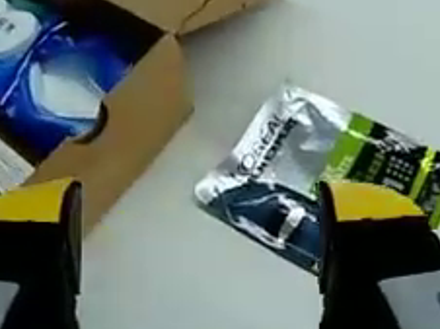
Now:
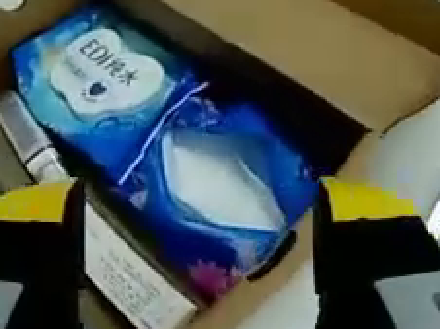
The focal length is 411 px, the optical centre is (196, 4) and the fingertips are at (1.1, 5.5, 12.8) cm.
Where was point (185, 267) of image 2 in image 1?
[37, 148]
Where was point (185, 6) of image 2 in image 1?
out of view
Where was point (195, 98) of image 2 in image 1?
[57, 36]
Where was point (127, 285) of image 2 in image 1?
out of view
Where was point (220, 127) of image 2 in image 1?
[72, 53]
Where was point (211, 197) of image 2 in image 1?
[61, 100]
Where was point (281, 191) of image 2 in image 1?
[111, 91]
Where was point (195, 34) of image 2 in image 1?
out of view
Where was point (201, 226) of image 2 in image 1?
[52, 120]
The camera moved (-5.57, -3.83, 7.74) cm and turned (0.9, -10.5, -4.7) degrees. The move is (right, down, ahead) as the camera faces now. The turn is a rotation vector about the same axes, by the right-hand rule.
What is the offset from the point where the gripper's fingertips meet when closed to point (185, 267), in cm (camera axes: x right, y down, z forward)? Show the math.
In image 1: (37, 148)
Lens distortion: too large to triangulate
Estimated depth ≈ 20.4 cm
Right of the camera ≈ -0.6 cm
Down from the camera ≈ 15.3 cm
Offset = (right, down, depth) - fingertips = (-0.6, 15.3, 20.4) - (1.1, 5.5, 12.8) = (-1.7, 9.8, 7.6) cm
Would the fingertips close on that exact spot? no
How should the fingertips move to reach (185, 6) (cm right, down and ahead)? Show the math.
In image 1: out of view, so can't triangulate
Estimated depth ≈ 27.5 cm
Right of the camera = (x - centre x) × depth / focal length = (185 - 196) × 27.5 / 411 = -0.7 cm
Down from the camera = (y - centre y) × depth / focal length = (6 - 4) × 27.5 / 411 = 0.1 cm
Offset = (right, down, depth) - fingertips = (-0.7, 0.1, 27.5) - (1.1, 5.5, 12.8) = (-1.8, -5.4, 14.7) cm
Would the fingertips close on that exact spot? no
